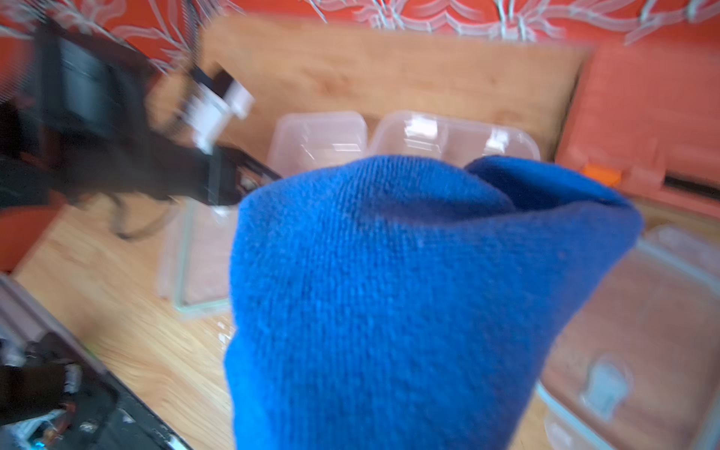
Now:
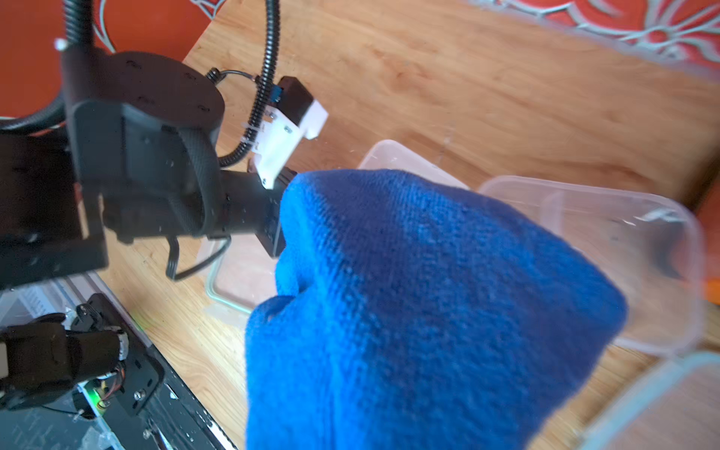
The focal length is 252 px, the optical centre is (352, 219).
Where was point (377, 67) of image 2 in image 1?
[308, 82]
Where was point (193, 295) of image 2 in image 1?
[150, 307]
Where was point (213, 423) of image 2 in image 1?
[173, 437]
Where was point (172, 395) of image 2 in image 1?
[127, 418]
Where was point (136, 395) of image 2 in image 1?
[84, 425]
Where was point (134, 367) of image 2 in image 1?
[85, 397]
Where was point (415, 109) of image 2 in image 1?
[343, 106]
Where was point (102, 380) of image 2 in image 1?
[49, 424]
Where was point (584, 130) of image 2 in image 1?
[476, 95]
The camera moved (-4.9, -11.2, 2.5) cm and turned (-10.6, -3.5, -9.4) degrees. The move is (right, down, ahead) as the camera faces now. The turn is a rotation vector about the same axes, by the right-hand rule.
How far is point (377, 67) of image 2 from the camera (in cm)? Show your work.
In image 1: (308, 82)
Lens distortion: small, but non-square pixels can throw off triangulation
Depth by eye ≈ 42.4 cm
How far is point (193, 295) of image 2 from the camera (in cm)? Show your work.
In image 1: (150, 307)
Lens distortion: small
Without the rotation = (150, 307) rotated by (10.6, 3.5, 9.4) degrees = (173, 225)
Shift in y = 225 - 295 = -70 px
Pixels from centre = 225 - 219 = 6 px
Depth = (focal length × move down - pixels from centre × move ahead) / shift = (252 × (-11.2) - 6 × 2.5) / (-70) = (-2822.4 - 15) / (-70) = -2837.4 / (-70) = 40.5 cm
